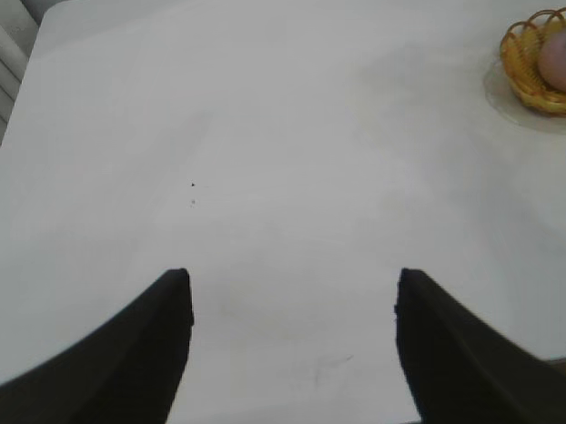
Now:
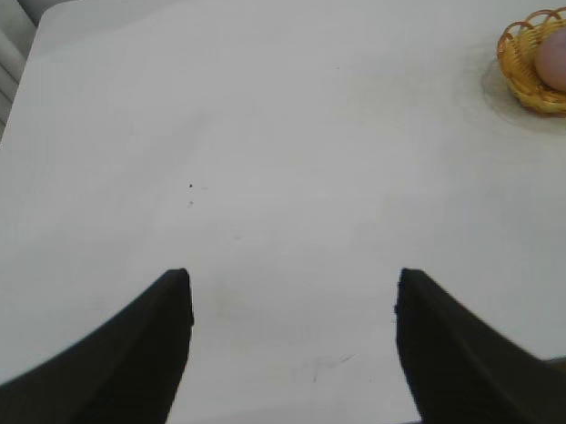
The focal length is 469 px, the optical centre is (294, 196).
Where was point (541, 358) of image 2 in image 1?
[542, 359]
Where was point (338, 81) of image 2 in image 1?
[340, 80]
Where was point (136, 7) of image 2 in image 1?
[138, 6]
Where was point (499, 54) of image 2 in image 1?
[501, 53]
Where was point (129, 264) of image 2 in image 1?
[129, 263]
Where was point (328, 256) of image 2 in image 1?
[328, 256]
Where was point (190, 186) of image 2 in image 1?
[192, 184]
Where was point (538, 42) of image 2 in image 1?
[541, 42]
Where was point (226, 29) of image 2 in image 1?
[227, 28]
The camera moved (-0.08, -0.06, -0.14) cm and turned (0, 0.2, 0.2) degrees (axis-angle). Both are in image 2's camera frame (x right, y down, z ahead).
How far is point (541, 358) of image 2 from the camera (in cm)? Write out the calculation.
In image 1: (542, 359)
Lens distortion: small
Corrected for the turn = (542, 359) rotated by (0, -0.2, -0.2) degrees = (540, 358)
Disparity in x = 540 - 541 = -1 px, too small to triangulate
Estimated depth ~ 32.8 cm
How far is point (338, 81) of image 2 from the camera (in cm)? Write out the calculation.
In image 1: (340, 80)
Lens distortion: small
Corrected for the turn = (340, 80) rotated by (0, -0.2, -0.2) degrees = (338, 80)
Disparity in y = 80 - 81 = -1 px, too small to triangulate
Estimated depth ~ 50.1 cm
